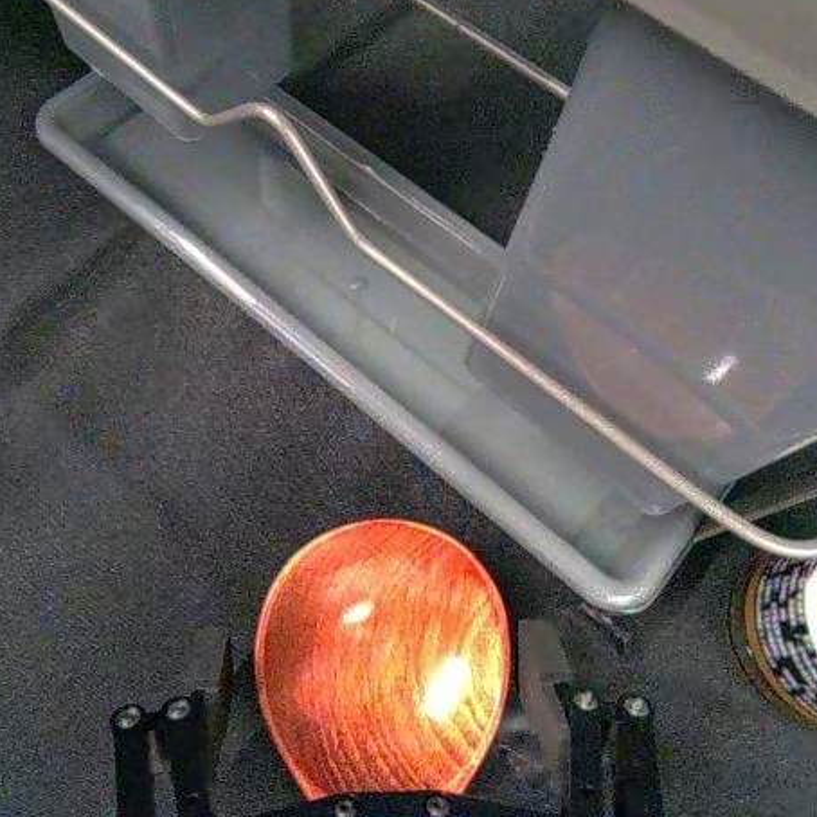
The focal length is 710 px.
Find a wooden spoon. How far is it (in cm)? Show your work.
Location: (382, 645)
Endpoints: (252, 662), (511, 652)
Size in pixels = √((511 - 252)² + (662 - 652)²) = 259 px
Real size ≈ 6.2 cm
Distance = focal length · real size / size in pixels = 710 · 6.2 / 259 = 17.0 cm
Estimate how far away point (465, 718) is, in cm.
16.8
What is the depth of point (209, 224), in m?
0.225
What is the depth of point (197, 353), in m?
0.215
